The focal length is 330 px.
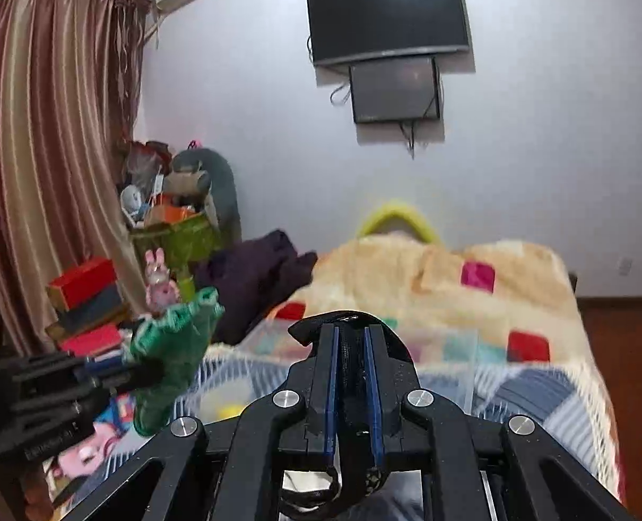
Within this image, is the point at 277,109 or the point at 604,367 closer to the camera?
the point at 604,367

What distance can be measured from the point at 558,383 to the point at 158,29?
261.8cm

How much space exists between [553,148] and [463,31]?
26.21 inches

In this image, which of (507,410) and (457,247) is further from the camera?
(457,247)

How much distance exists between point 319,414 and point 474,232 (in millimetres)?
1572

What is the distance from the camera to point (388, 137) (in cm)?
144.4

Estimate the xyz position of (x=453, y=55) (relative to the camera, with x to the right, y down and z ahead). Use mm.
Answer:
(576, -922, 1174)

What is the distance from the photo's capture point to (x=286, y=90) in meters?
1.534

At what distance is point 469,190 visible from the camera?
139.2 cm

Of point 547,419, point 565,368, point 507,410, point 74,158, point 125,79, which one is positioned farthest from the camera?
point 125,79

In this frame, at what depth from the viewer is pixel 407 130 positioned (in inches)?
54.98

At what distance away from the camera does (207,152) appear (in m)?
1.758

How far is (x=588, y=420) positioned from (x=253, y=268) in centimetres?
77.6

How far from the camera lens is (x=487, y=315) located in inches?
23.30

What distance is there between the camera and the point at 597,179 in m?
1.101

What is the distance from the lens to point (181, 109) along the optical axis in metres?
1.808

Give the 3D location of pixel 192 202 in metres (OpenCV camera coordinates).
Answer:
(-0.746, -0.332, 1.774)
